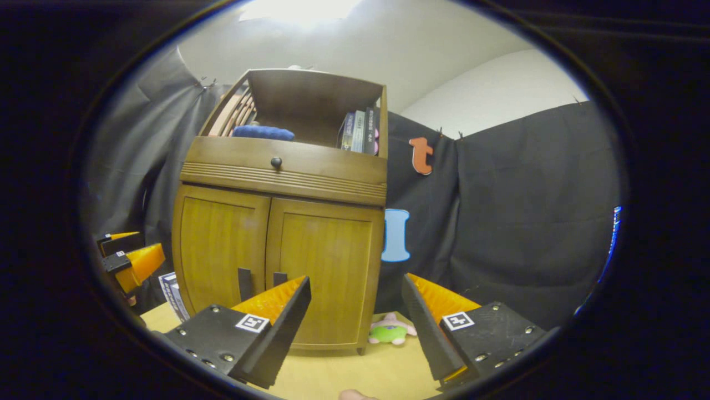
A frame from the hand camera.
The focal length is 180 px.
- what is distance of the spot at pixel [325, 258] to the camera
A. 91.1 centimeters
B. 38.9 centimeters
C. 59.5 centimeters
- B. 38.9 centimeters
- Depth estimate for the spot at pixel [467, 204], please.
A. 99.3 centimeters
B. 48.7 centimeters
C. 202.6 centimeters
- A. 99.3 centimeters
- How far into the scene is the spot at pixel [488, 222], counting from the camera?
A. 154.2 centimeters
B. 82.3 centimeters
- B. 82.3 centimeters
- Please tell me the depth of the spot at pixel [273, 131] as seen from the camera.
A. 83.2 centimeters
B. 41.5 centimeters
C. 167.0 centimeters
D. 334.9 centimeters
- B. 41.5 centimeters
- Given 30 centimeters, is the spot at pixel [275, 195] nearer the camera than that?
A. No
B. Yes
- A. No
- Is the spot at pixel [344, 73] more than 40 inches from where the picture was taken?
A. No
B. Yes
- B. Yes
